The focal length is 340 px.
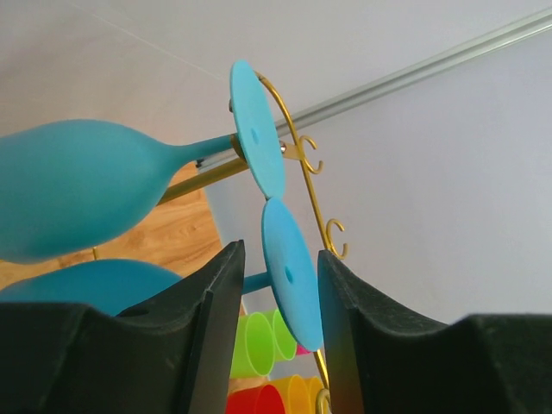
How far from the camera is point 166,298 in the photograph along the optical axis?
0.273 ft

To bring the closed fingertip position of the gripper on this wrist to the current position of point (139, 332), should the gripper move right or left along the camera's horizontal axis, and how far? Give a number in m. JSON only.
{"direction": "left", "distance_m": 0.019}

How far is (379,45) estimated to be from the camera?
1.625 ft

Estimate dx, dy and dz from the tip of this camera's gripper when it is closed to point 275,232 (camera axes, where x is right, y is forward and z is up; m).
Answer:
(-0.002, 0.009, 0.008)

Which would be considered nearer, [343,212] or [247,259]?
[343,212]

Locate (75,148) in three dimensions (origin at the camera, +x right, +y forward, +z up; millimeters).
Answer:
(-109, 177, 32)

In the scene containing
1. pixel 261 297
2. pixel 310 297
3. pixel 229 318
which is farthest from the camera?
pixel 261 297

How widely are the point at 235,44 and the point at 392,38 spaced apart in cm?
26.2

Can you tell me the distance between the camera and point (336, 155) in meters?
0.742

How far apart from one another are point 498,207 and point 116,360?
0.766 metres

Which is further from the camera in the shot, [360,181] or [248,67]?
[360,181]

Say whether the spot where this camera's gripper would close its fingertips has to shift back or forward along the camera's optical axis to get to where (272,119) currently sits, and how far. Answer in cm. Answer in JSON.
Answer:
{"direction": "forward", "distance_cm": 6.0}

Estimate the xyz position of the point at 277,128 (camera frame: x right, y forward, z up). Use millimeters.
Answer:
(-9, 751, 182)

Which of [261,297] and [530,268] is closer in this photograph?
[530,268]

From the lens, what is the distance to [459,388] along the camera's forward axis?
0.035 meters

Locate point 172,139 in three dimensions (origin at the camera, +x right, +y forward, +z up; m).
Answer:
(-0.196, 0.605, 0.127)

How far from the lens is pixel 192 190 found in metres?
0.255

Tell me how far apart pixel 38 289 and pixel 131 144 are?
95 millimetres

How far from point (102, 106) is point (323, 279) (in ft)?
1.222

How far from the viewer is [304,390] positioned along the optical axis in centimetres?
54.4

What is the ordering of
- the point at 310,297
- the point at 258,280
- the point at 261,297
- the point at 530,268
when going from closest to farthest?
1. the point at 258,280
2. the point at 310,297
3. the point at 530,268
4. the point at 261,297

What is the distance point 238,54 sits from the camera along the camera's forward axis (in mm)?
374

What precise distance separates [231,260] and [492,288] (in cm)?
73.8

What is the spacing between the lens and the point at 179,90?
413 mm

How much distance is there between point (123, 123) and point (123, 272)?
0.336 metres

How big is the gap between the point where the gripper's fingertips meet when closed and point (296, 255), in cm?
2.8

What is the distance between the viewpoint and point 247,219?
825mm
